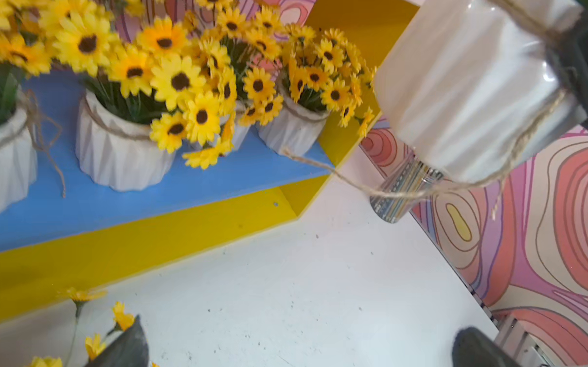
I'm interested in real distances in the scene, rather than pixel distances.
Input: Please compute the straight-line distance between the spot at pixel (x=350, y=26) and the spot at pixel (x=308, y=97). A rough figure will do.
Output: Going straight from the spot at pixel (x=350, y=26) to the spot at pixel (x=308, y=97) covers 130 millimeters.
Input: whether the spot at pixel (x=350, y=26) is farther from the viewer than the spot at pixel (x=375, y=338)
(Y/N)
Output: N.
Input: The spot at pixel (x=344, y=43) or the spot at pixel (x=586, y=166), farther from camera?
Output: Comparing the spot at pixel (x=586, y=166) and the spot at pixel (x=344, y=43), the more distant object is the spot at pixel (x=586, y=166).
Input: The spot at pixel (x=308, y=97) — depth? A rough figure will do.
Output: The spot at pixel (x=308, y=97) is at a depth of 417 millimeters.
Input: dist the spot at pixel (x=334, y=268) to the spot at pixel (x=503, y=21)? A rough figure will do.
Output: The actual distance between the spot at pixel (x=334, y=268) and the spot at pixel (x=503, y=21) is close to 506 millimeters.
